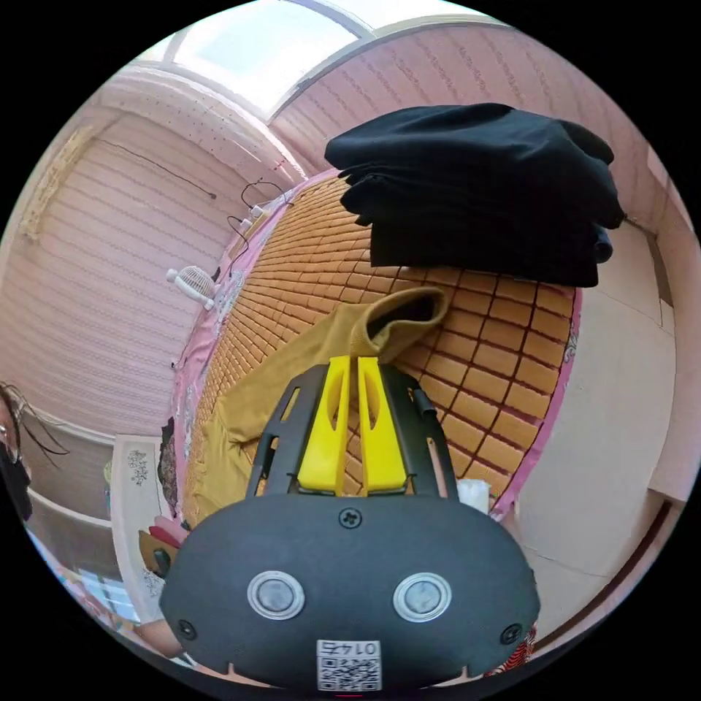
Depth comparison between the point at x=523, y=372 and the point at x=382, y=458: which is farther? the point at x=523, y=372
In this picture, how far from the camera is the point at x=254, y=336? 42.0 cm
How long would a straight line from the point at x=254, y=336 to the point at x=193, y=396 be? 56.1 cm
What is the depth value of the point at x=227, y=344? 53.5 cm
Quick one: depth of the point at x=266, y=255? 54.0 cm
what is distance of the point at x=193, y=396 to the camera 69.5 cm
